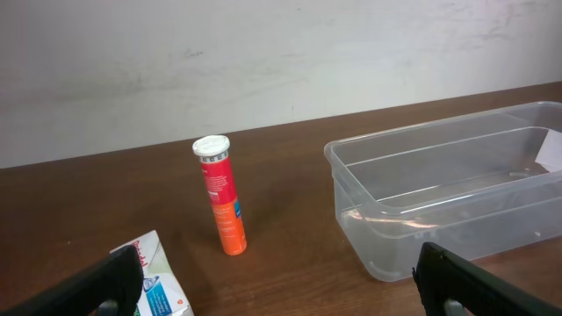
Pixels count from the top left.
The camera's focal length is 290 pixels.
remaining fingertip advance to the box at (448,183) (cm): 26.9
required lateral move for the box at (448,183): right
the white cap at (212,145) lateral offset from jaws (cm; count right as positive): -6.5
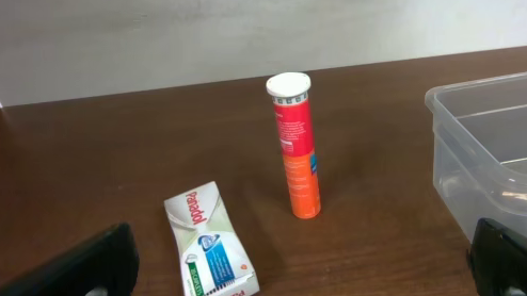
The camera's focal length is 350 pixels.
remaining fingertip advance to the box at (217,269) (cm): 10.5
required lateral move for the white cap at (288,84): left
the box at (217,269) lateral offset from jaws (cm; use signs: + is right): -6.5
